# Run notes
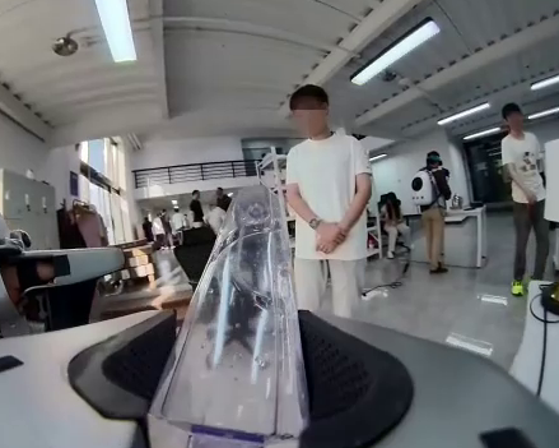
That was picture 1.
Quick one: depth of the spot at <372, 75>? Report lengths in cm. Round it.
190 cm from the camera.
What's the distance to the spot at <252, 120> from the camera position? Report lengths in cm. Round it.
Maybe 295 cm.
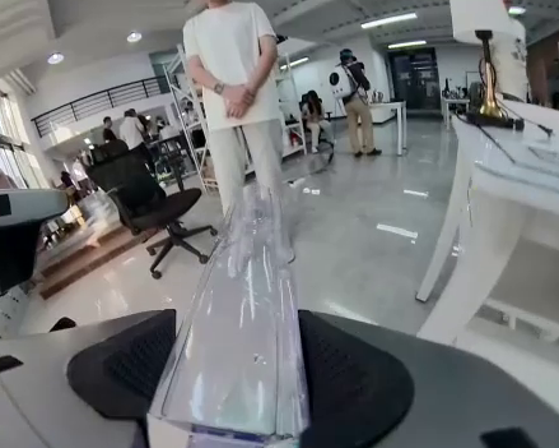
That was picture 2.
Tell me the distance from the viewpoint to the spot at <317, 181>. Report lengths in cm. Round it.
The depth is 228 cm.
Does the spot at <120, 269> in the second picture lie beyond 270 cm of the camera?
Nope
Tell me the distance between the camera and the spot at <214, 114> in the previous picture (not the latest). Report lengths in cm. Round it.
I'd say 262 cm.
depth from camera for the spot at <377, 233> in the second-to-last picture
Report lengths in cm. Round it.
The camera is 359 cm from the spot at <377, 233> in the second-to-last picture.
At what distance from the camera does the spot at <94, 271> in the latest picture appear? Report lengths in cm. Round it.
I'd estimate 134 cm.
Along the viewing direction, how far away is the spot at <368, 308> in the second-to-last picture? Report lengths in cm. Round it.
That's 190 cm.
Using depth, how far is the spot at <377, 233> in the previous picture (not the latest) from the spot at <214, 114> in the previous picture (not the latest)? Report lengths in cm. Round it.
About 354 cm apart.
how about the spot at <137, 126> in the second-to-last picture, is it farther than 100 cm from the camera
Yep
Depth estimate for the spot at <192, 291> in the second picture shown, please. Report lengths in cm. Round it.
The camera is 108 cm from the spot at <192, 291> in the second picture shown.
